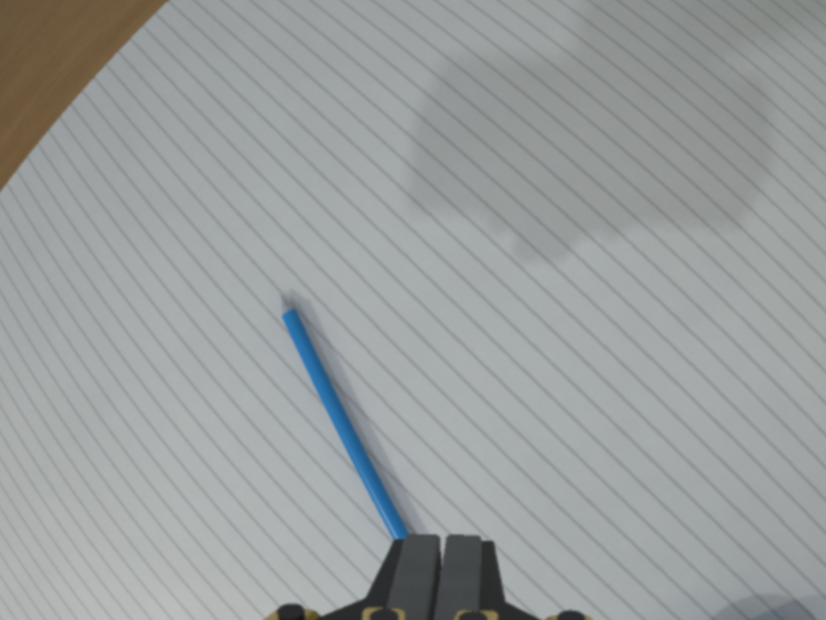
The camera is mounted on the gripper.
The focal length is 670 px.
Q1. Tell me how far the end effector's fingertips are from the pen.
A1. Looks like 0.147 m.

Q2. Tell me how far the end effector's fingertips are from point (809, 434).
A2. Looks like 0.192 m.

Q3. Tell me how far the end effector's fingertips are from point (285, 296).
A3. Looks like 0.185 m.

